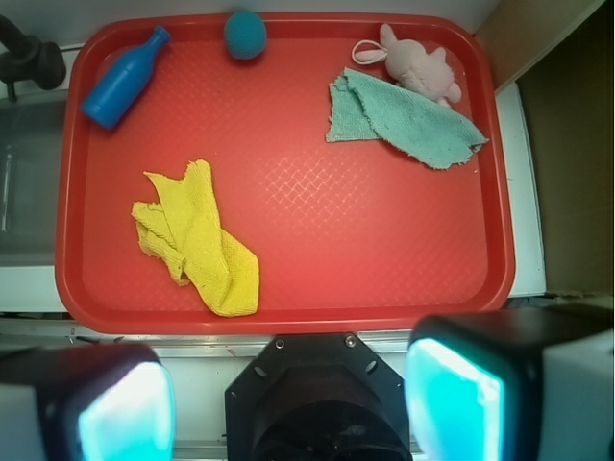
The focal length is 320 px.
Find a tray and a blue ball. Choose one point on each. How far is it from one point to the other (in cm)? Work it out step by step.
Tray: at (288, 322), depth ≈ 28.1 cm
Blue ball: at (245, 34), depth ≈ 29.6 cm
Offset across the image ≈ 27.4 cm
Depth offset = 29.6 - 28.1 = 1.5 cm
Straight-line distance = sqrt(offset across the image^2 + depth offset^2) = sqrt(27.4^2 + 1.5^2) = 27.4 cm
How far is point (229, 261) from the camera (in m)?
0.29
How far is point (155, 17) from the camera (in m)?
0.32
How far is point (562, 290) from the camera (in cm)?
29.8
